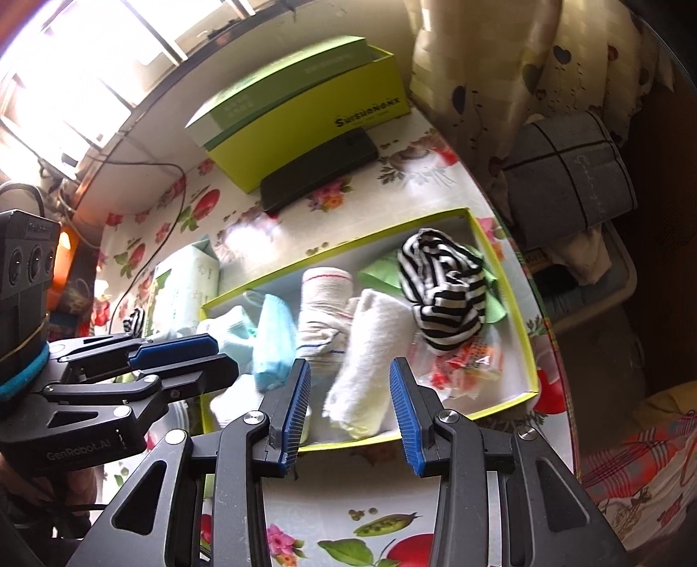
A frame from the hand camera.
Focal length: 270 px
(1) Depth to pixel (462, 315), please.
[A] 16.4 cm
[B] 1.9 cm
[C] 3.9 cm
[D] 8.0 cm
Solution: A
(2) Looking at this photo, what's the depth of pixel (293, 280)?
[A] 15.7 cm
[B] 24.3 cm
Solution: B
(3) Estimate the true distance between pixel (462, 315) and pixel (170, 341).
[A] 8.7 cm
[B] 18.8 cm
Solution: B
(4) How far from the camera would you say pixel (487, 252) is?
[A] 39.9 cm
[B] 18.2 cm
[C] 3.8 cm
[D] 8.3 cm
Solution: B
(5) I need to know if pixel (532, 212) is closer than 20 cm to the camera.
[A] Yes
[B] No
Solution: B
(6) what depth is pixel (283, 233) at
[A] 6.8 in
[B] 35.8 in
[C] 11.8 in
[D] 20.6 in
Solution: C
